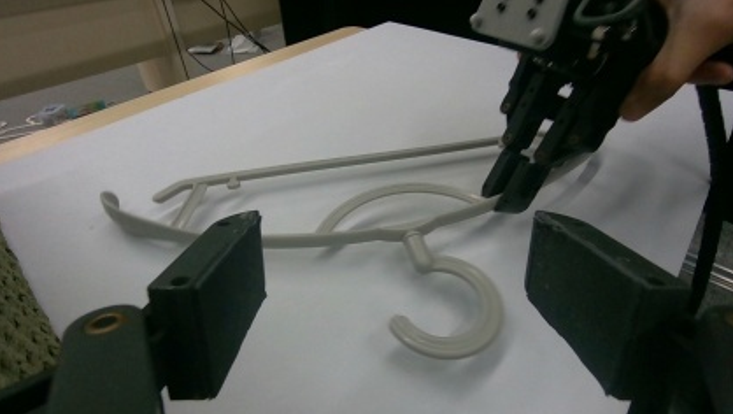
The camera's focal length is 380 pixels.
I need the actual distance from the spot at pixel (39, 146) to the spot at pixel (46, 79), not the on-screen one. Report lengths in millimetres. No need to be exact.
1139 millimeters.
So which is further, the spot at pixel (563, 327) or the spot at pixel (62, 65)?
The spot at pixel (62, 65).
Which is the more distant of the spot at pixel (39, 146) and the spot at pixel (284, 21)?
The spot at pixel (284, 21).
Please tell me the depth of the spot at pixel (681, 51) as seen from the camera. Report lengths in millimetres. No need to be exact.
197 millimeters.
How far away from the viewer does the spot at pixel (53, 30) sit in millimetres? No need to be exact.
1186 millimeters.
